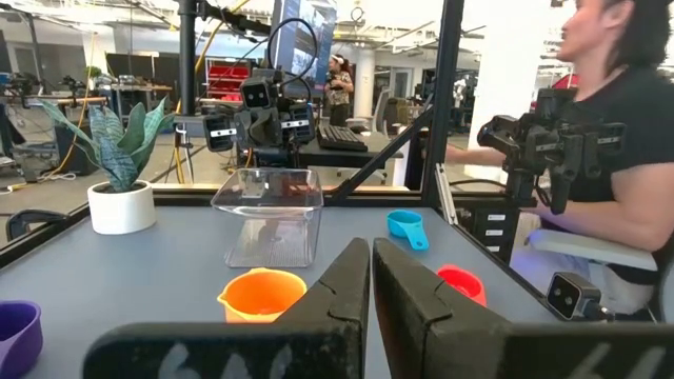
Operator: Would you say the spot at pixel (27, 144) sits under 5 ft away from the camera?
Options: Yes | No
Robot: No
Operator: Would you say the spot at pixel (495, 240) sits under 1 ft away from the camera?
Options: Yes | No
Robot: No
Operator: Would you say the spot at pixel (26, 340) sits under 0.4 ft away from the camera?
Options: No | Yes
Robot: No
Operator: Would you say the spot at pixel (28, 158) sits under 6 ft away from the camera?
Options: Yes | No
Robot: No
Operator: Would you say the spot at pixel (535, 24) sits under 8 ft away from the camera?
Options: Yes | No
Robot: No
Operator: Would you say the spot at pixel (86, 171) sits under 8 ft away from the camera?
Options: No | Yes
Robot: No
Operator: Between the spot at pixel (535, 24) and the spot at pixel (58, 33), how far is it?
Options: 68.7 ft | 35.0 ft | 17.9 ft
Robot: 17.9 ft
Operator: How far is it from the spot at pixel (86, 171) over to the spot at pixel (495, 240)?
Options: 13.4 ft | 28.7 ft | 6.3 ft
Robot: 13.4 ft
